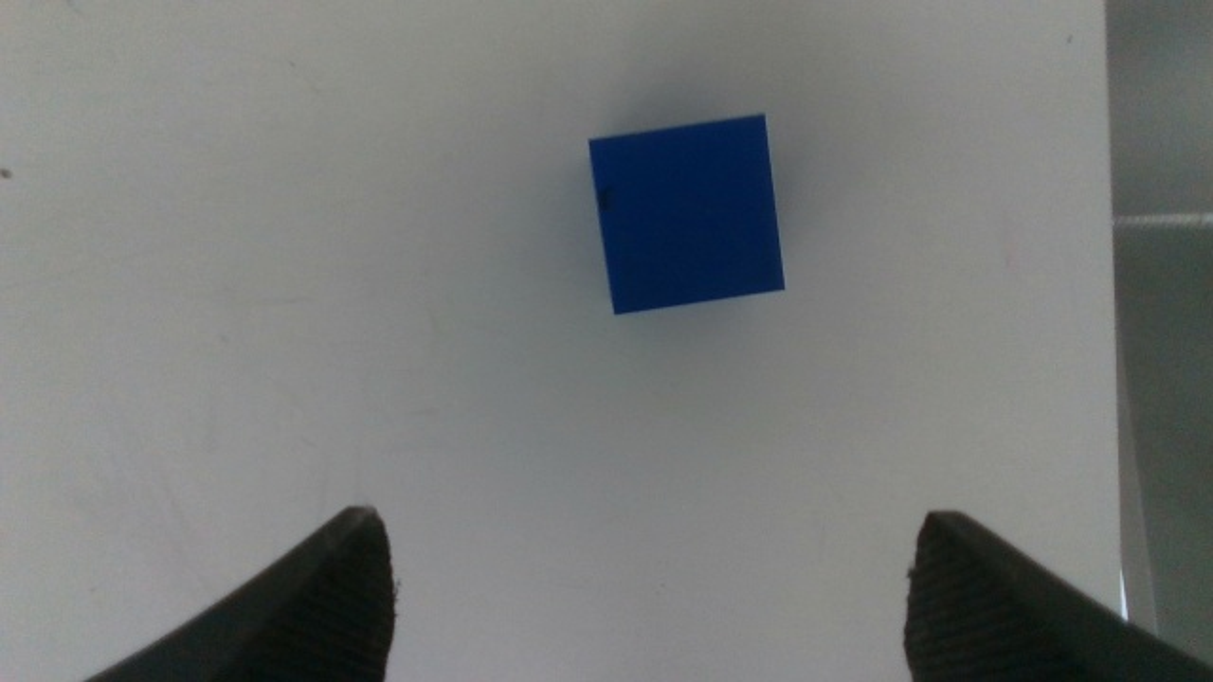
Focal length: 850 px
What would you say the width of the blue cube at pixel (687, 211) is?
About 4.8 centimetres, judging by the image.
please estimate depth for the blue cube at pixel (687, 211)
It's about 23.4 centimetres away.
